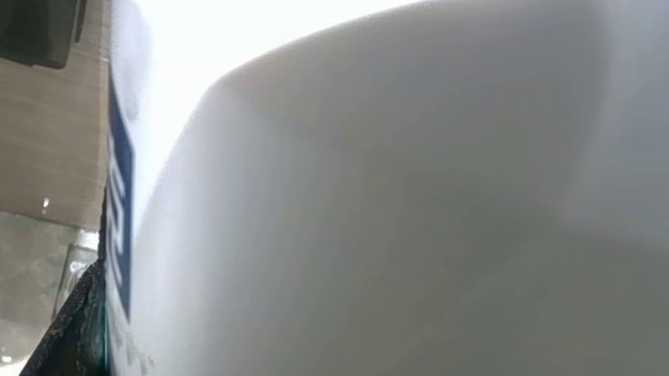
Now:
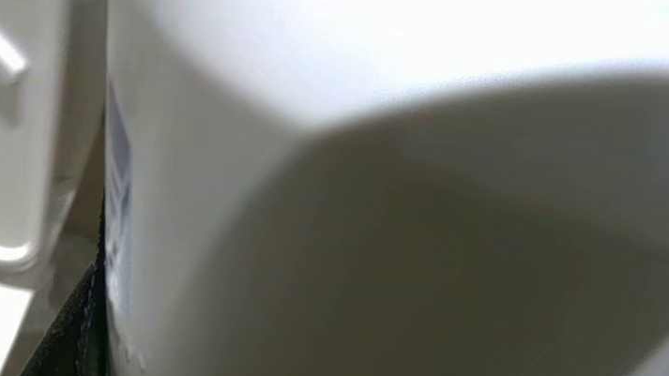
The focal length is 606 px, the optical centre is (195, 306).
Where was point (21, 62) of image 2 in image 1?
out of view
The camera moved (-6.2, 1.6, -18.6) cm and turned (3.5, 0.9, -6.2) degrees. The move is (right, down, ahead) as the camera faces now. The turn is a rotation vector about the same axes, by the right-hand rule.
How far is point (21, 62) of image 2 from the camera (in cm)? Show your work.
Same point in image 1: out of view, so can't triangulate
Estimated depth ≈ 27.3 cm
